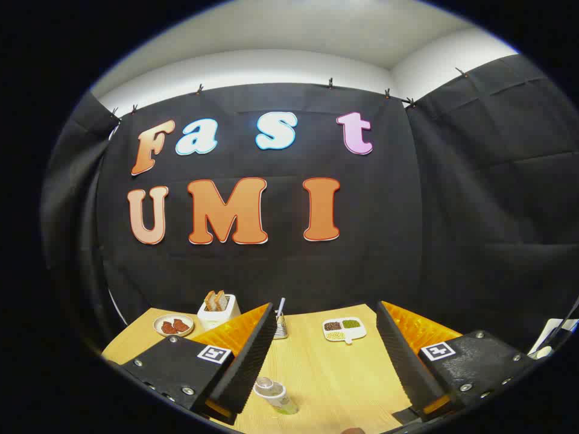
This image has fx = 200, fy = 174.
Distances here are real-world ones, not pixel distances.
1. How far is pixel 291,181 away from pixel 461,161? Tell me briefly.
Somewhere around 31.9 inches.
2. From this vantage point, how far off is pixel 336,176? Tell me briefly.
Around 33.7 inches.
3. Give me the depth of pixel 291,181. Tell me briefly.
About 32.9 inches.
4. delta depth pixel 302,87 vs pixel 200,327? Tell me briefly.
I'd say 9.7 inches.
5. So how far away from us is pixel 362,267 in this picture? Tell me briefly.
32.5 inches from the camera.
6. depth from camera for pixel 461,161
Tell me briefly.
The camera is 24.6 inches from pixel 461,161.
